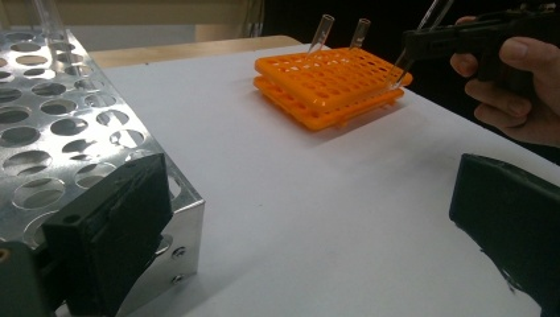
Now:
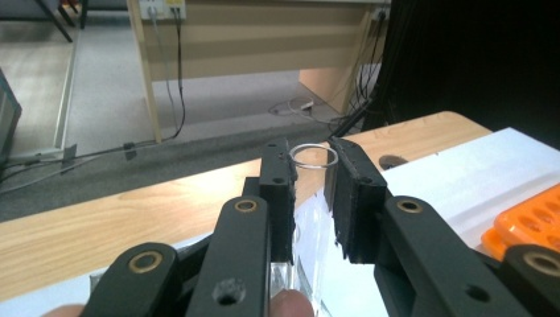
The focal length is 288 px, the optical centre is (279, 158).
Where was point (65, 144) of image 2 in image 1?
out of view
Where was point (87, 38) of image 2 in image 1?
out of view
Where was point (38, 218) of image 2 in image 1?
out of view
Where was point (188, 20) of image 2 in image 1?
out of view
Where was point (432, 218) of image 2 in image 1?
on the gripper
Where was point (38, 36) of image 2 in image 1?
out of view
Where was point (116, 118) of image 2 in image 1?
out of view
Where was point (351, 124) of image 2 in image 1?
hidden
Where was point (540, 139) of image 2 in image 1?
hidden
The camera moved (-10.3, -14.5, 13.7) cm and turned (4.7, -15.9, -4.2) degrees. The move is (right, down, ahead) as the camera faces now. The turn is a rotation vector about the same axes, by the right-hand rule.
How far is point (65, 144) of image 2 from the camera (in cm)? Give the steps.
Match in image 1: out of view, so can't triangulate
Depth ≈ 141.8 cm
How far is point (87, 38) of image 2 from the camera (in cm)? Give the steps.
Match in image 1: out of view, so can't triangulate
Depth ≈ 275.3 cm
